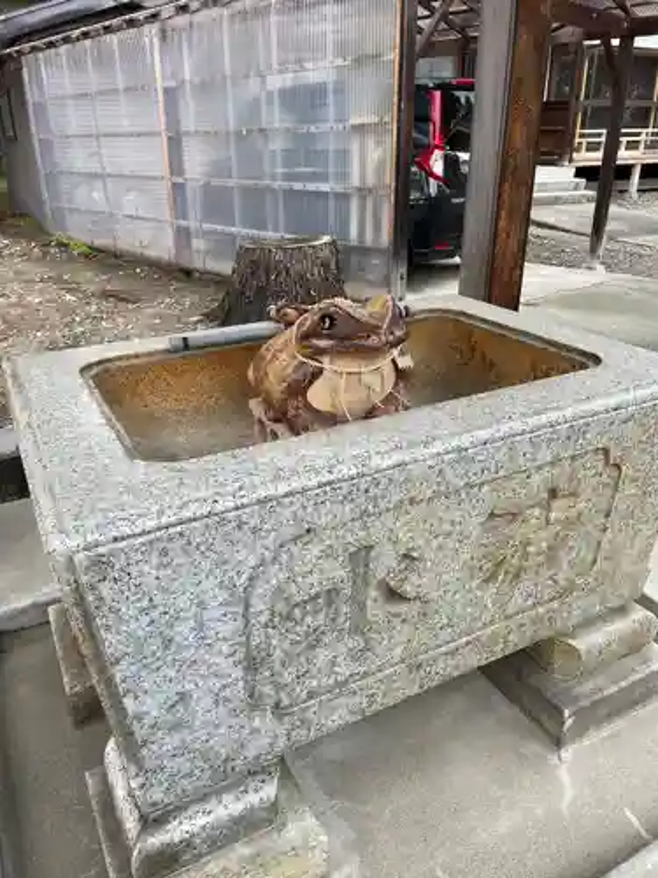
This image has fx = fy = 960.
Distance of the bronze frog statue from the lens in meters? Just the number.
1.67
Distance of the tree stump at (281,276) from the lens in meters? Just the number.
3.21
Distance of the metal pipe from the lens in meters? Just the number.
1.92
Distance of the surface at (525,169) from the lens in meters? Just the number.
2.90
